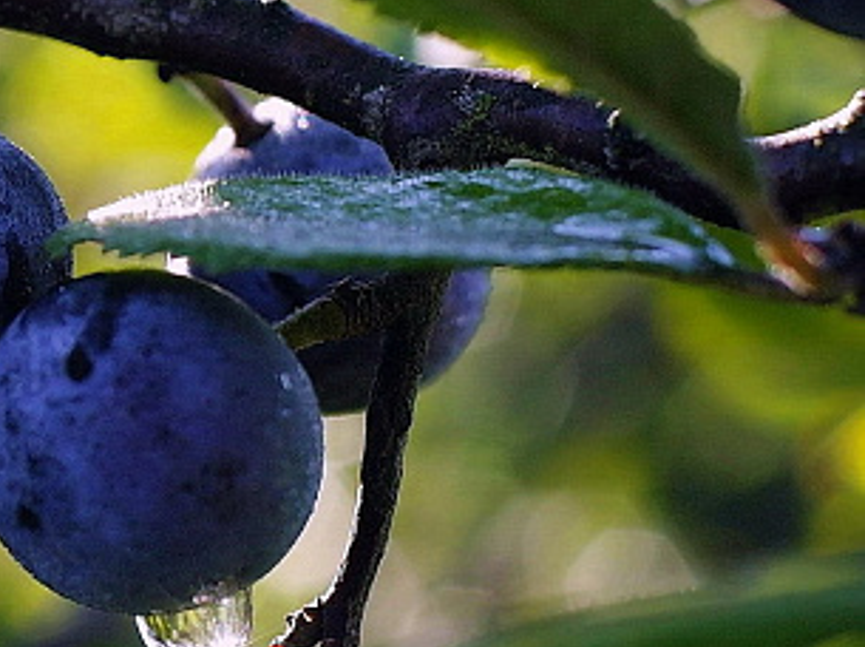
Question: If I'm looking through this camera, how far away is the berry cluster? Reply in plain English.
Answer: Close to 9.1 cm.

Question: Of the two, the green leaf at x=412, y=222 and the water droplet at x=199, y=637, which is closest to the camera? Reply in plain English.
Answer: It looks like the green leaf is nearer.

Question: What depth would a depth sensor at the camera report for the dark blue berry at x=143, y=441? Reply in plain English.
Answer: About 9.2 cm.

